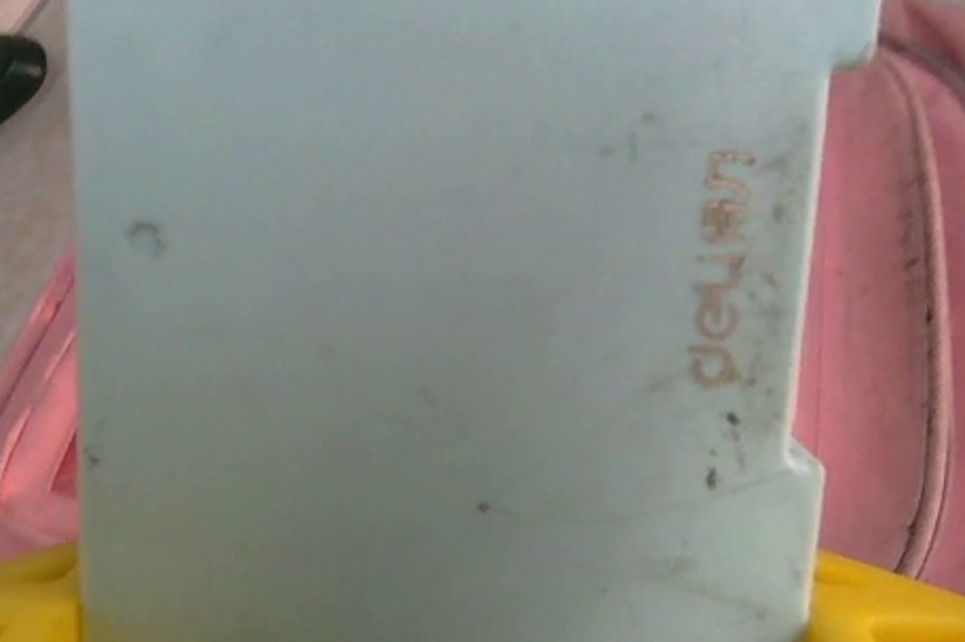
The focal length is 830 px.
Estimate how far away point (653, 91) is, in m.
0.063
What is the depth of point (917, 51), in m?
0.286
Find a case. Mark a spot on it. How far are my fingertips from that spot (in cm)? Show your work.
Where the fingertips would meet: at (430, 582), depth ≈ 9.4 cm
Case: at (438, 273), depth ≈ 6.5 cm
Ahead = object depth − fingertip depth = 6.5 − 9.4 = -2.9 cm
Right of the fingertips ≈ 0.0 cm
Down from the fingertips ≈ -3.5 cm
Distance = √(ahead² + right² + down²) = √((-2.9)² + 0.0² + (-3.5)²) = 4.5 cm
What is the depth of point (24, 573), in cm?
8.1
